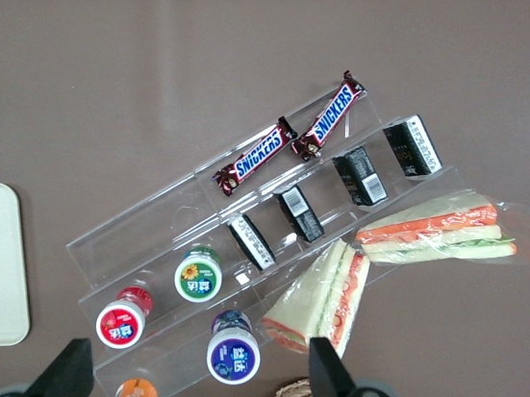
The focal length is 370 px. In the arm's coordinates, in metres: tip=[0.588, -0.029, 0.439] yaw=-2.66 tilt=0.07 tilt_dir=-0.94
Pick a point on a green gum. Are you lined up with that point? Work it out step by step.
Green gum: at (197, 277)
Going straight down, the gripper lands at: (225, 229)
Gap right in the image ≈ -0.031 m
Gap up in the image ≈ -0.039 m
Image right, in the arm's axes = (cos(yaw), sin(yaw)) = (cos(-2.66), sin(-2.66)) = (-0.886, -0.463)
Image up, in the arm's axes = (-sin(yaw), cos(yaw)) = (0.463, -0.886)
Move = gap right × image right + gap up × image up = -0.031 × (-0.886, -0.463) + (-0.039) × (0.463, -0.886) = (0.009, 0.049) m
New position = tip + move = (0.588, -0.029) + (0.009, 0.049) = (0.597, 0.020) m
Distance to move = √(0.009² + 0.049²) = 0.050 m
Lined up (within 0.02 m)? 0.050 ≥ 0.02, so no
